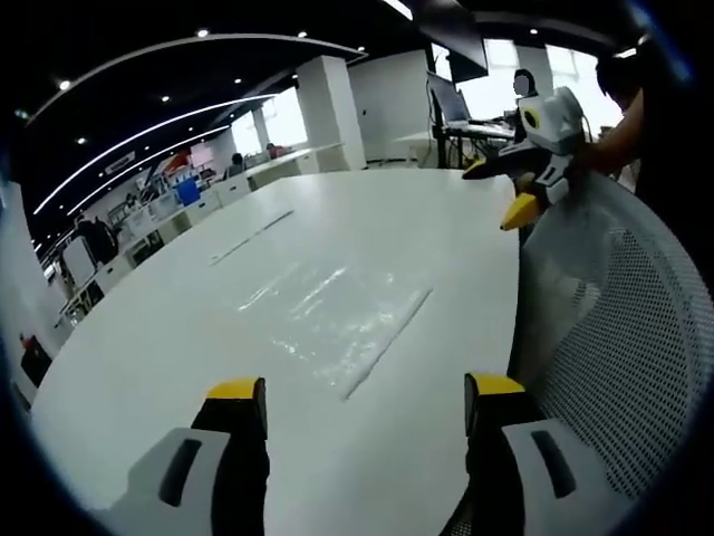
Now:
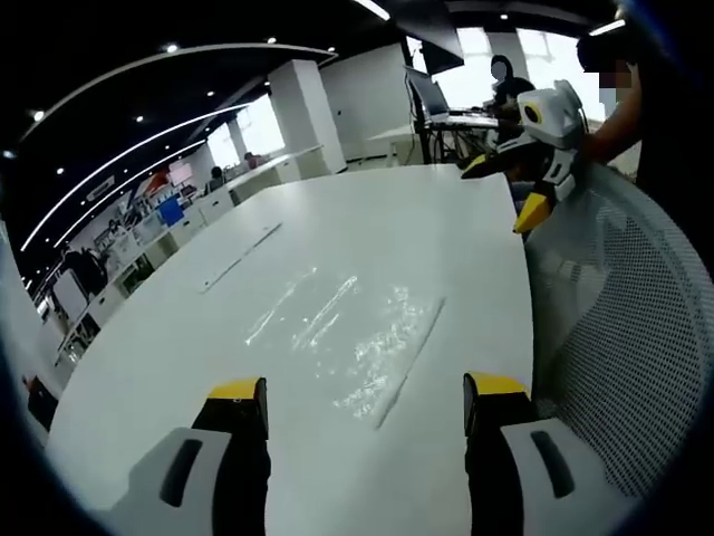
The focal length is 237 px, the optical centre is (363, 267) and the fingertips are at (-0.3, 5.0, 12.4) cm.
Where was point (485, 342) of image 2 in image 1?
[466, 331]
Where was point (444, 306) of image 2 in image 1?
[429, 296]
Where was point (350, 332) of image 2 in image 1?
[337, 311]
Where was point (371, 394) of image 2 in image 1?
[346, 369]
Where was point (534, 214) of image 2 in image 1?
[523, 212]
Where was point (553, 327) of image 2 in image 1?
[542, 324]
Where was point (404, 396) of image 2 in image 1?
[377, 374]
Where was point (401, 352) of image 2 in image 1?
[380, 333]
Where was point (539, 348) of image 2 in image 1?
[524, 344]
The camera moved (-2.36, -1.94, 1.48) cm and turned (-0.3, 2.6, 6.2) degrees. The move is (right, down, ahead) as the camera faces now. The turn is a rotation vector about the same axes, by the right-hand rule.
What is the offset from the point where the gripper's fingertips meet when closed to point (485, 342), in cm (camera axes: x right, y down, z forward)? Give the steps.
Match in image 1: (466, 331)
Lens distortion: too large to triangulate
Estimated depth ~ 20.8 cm
Right of the camera ~ 12.4 cm
Down from the camera ~ 7.6 cm
Offset = (right, down, depth) - fingertips = (12.4, 7.6, 20.8) - (-0.3, 5.0, 12.4) = (12.7, 2.6, 8.4) cm
Between the fingers? no
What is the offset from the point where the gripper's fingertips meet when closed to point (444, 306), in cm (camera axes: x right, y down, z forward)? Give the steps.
Match in image 1: (429, 296)
Lens distortion: small
Without the rotation = (429, 296) rotated by (0.3, -2.6, -6.2) degrees = (420, 288)
Parallax in x = 420 - 444 = -24 px
Pixels from centre = 420 - 363 = 57 px
Depth = (focal length * move right - pixels from centre * move ahead) / parallax = (237 * (-2.36) - 57 * 1.48) / (-24) = (-559.32 - 84.36) / (-24) = -643.68 / (-24) = 26.8 cm
Right of the camera ~ 9.7 cm
Down from the camera ~ 4.6 cm
Offset = (right, down, depth) - fingertips = (9.7, 4.6, 26.8) - (-0.3, 5.0, 12.4) = (10.0, -0.4, 14.4) cm
Between the fingers? no
